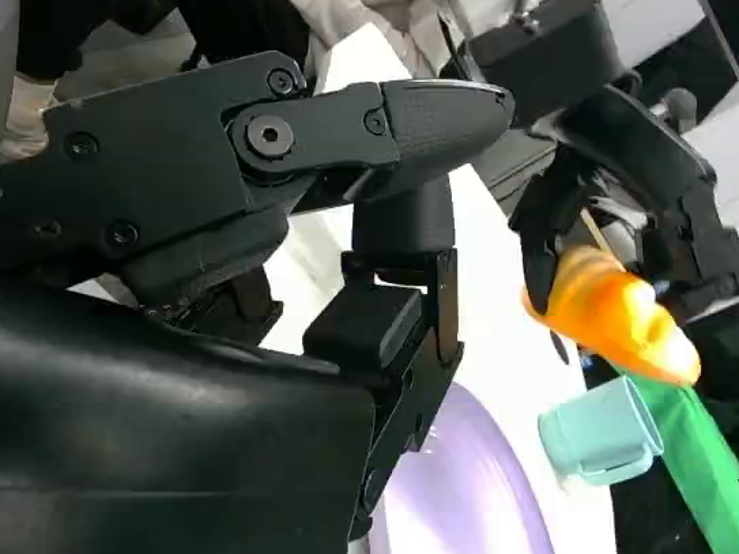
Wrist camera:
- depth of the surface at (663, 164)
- 25.5 centimetres
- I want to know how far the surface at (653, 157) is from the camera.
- 25.5 centimetres
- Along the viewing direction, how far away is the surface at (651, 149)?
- 25.5 centimetres
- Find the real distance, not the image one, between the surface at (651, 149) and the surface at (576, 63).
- 6.1 centimetres
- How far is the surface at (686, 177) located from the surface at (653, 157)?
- 2.0 centimetres
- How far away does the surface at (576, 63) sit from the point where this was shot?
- 23.2 centimetres
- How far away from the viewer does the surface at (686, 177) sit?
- 25.7 centimetres
